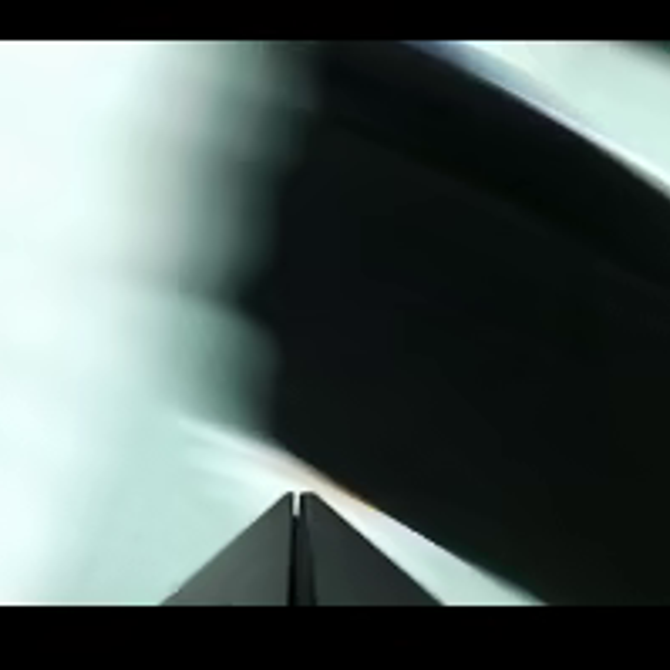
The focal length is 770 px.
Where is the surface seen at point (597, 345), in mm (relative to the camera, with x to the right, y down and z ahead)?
(131, 5, 395)

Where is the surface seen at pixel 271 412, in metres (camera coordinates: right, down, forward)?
(-0.037, 0.045, 0.445)

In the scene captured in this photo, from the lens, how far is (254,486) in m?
0.456

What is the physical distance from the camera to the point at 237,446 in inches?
17.91

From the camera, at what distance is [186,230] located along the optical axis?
43.3 centimetres

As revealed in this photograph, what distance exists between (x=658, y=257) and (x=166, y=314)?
0.263 meters

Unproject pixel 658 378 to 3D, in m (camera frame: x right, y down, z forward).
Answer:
(0.160, 0.022, 0.393)

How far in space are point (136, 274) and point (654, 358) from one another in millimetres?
283

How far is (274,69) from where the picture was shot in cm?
41.2

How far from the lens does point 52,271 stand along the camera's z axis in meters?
0.458

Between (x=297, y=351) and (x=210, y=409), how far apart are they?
6.7cm

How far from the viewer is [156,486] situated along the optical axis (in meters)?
0.476

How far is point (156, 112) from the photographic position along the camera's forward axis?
431 millimetres

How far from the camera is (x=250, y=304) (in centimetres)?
43.6

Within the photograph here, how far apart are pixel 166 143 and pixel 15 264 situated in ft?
0.405

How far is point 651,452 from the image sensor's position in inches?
15.72

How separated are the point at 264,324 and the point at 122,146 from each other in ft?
0.419

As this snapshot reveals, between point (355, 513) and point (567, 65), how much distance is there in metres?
0.258
